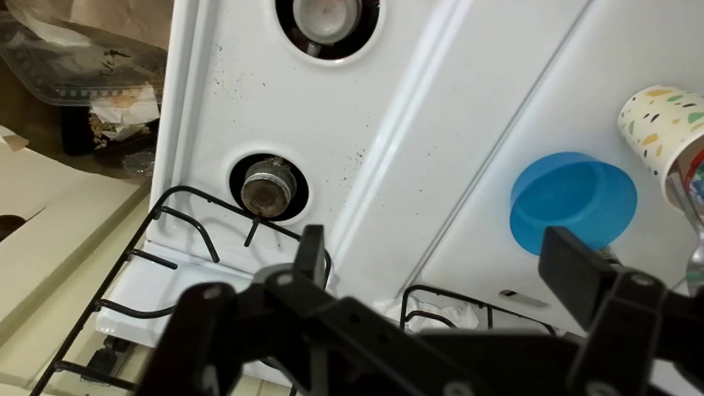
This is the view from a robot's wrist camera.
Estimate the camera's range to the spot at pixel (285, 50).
The estimated depth of the spot at pixel (285, 50) from the camera is 0.413 m.

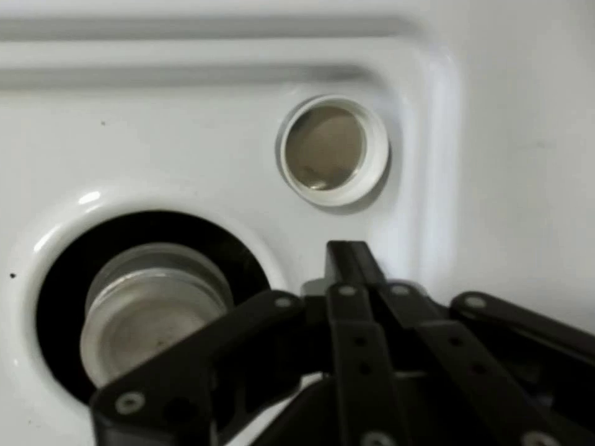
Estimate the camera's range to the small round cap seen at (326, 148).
The estimated depth of the small round cap seen at (326, 148) from the camera is 0.189 m.

